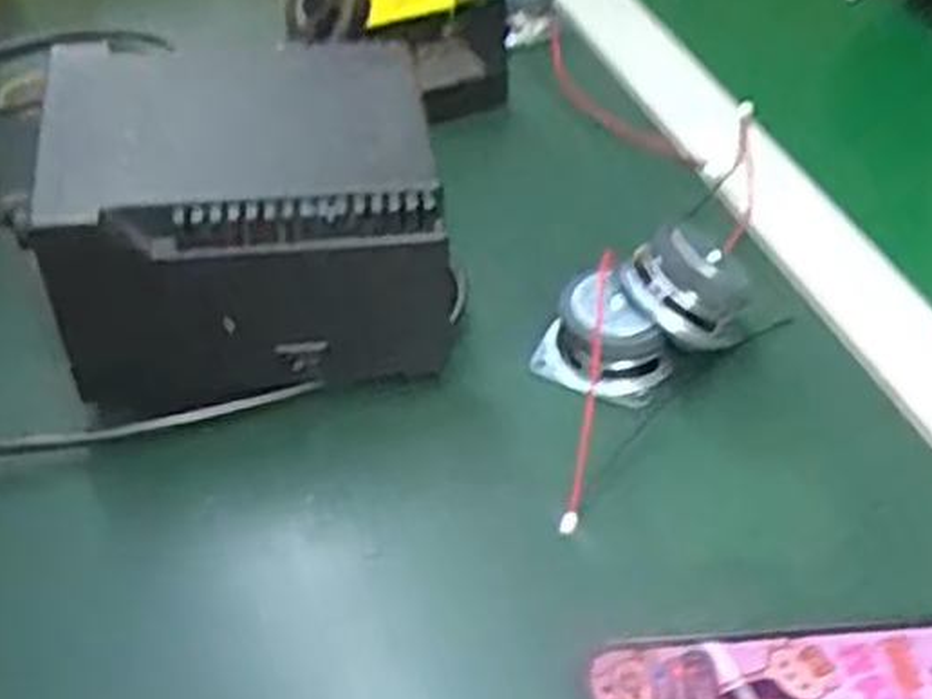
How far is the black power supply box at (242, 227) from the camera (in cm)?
42.7
